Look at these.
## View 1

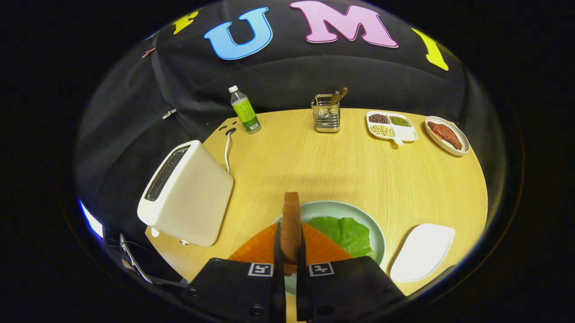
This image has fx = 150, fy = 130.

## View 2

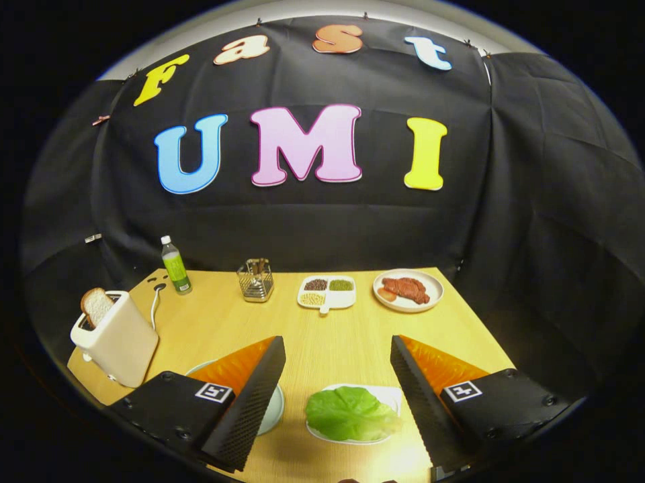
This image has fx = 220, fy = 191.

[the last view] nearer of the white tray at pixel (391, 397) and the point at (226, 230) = white tray at pixel (391, 397)
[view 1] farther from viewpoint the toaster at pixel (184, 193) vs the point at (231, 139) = point at (231, 139)
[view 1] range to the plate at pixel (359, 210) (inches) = 8.5
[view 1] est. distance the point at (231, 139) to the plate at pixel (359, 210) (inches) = 20.1
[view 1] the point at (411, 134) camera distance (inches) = 12.8
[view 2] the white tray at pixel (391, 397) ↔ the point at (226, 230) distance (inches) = 29.8
